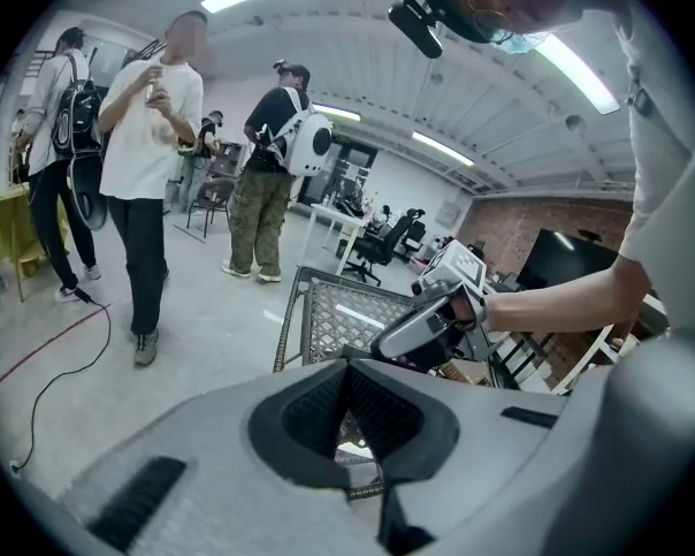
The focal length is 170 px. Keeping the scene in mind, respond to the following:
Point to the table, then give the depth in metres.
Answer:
[323, 310], 0.478 metres

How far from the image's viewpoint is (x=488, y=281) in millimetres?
2179

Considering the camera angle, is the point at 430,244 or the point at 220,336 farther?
the point at 430,244

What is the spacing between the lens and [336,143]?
13.688 feet

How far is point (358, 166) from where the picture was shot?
4293 millimetres

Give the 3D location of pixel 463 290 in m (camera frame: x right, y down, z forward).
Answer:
(0.142, 0.016, 0.191)

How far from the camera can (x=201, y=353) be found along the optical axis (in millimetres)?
741

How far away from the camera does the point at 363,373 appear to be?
0.301ft

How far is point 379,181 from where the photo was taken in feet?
13.938

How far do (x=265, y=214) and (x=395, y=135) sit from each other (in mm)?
3772

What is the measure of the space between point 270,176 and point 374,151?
13.748ft

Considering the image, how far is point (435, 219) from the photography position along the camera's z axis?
4.239m

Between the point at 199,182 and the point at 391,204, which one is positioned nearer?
the point at 199,182

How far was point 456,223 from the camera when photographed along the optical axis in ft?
13.597

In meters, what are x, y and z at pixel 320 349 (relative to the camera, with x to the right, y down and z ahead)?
(-0.057, 0.153, 0.353)

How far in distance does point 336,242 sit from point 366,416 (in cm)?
362.3

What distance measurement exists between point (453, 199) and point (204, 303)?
533.5 centimetres

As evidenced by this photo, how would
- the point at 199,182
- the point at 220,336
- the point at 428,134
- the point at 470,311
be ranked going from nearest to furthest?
the point at 470,311 → the point at 220,336 → the point at 199,182 → the point at 428,134
